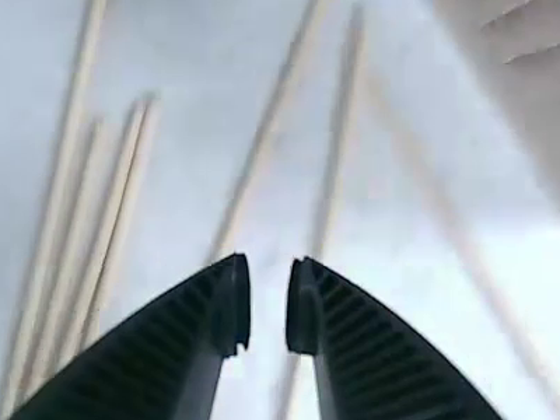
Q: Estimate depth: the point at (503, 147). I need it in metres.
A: I'd say 0.257 metres.
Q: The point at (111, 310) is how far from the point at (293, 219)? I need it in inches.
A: Best guess: 3.3 inches.
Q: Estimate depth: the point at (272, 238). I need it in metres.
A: Its depth is about 0.260 metres.
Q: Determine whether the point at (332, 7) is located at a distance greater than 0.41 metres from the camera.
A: No
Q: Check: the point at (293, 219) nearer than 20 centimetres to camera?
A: No
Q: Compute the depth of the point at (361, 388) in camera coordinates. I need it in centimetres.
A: Maybe 9.5 centimetres.
